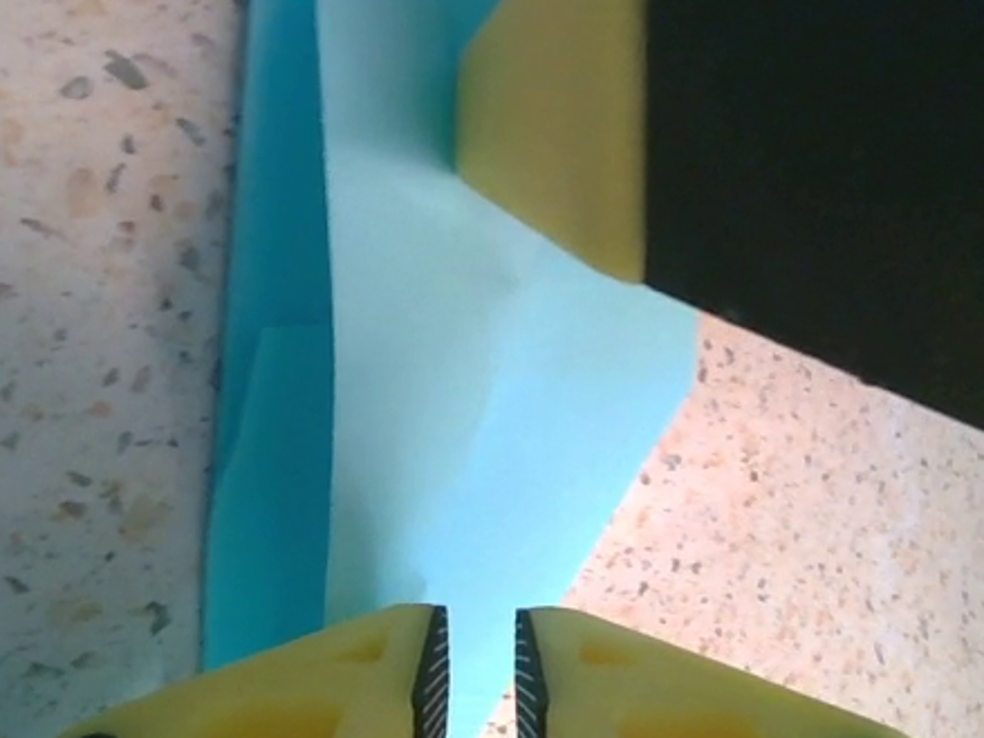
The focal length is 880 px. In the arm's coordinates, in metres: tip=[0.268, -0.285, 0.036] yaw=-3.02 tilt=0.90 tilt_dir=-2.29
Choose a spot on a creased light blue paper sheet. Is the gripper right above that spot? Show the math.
Creased light blue paper sheet: at (512, 382)
Where the gripper would land: (344, 602)
Offset right in the image ≈ 0.029 m
Offset up in the image ≈ 0.029 m
Image right, in the arm's axes = (cos(yaw), sin(yaw)) = (cos(-3.02), sin(-3.02)) = (-0.993, -0.121)
Image up, in the arm's axes = (-sin(yaw), cos(yaw)) = (0.121, -0.993)
Move = offset right * image right + offset up * image up = 0.029 * (-0.993, -0.121) + 0.029 * (0.121, -0.993) = (-0.025, -0.032) m
Target = tip + move = (0.268, -0.285) + (-0.025, -0.032) = (0.243, -0.317) m
Distance to move = sqrt((-0.025)^2 + (-0.032)^2) = 0.041 m
Lined up (within 0.02 m)? 0.041 >= 0.02, so no
